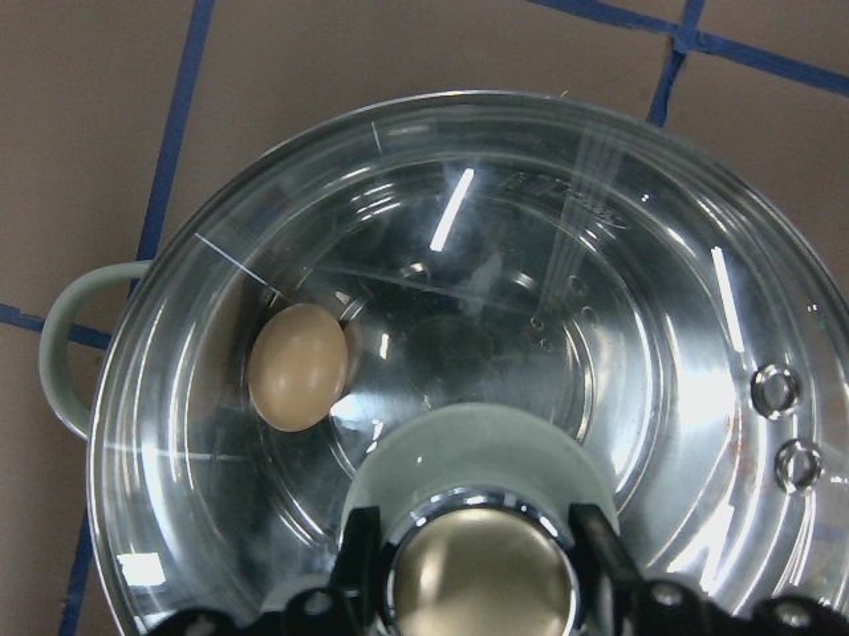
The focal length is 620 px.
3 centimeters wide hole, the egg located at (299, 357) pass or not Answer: Nope
